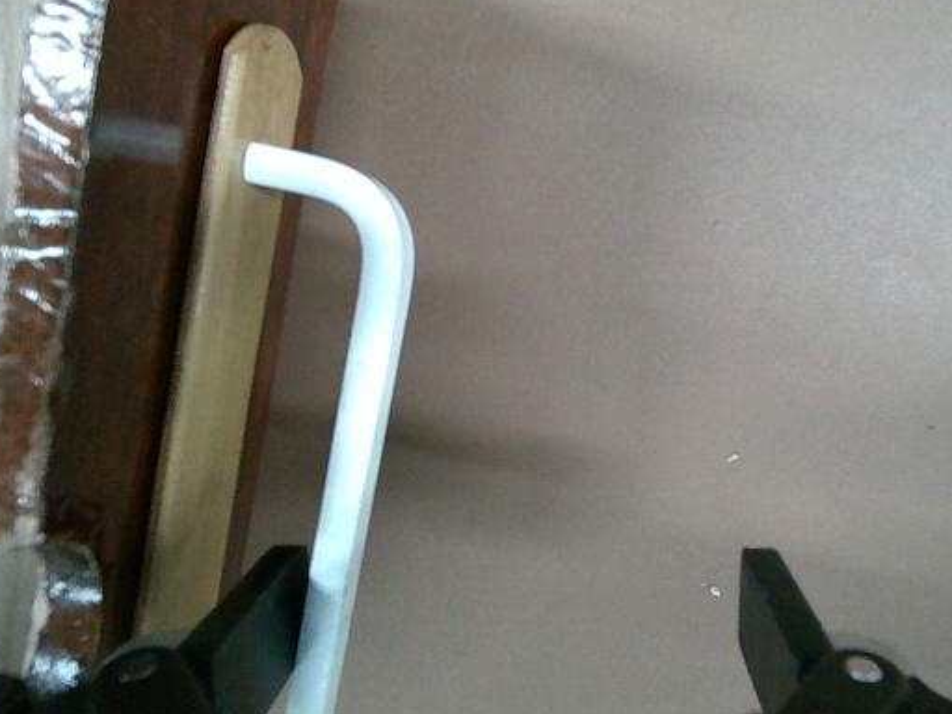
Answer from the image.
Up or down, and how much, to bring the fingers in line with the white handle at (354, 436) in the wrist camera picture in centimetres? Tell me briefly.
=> Estimate: 4.3cm up.
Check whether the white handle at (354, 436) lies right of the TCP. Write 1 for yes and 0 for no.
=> 0
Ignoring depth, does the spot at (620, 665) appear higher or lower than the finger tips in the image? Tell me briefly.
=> The spot at (620, 665) is lower in the image.
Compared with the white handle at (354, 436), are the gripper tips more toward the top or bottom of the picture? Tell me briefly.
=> The gripper tips are nearer the bottom of the picture than the white handle at (354, 436).
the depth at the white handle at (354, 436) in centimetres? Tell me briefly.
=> Its depth is about 13.1cm.
